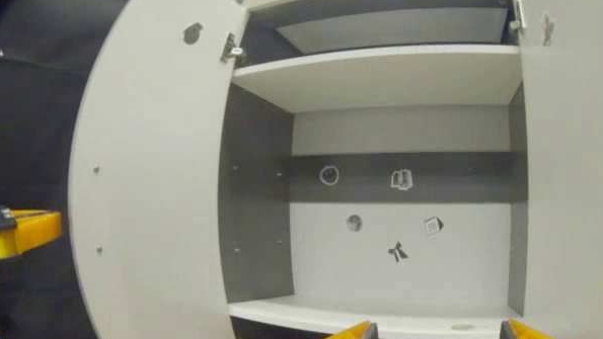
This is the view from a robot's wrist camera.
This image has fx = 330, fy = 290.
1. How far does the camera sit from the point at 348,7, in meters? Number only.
0.555
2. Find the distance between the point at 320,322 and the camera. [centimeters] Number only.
46.9
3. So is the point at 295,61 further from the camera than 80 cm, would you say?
no
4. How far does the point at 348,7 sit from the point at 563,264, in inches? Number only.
23.3
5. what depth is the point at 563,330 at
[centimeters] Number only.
17.3
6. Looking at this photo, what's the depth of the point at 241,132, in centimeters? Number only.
65.1
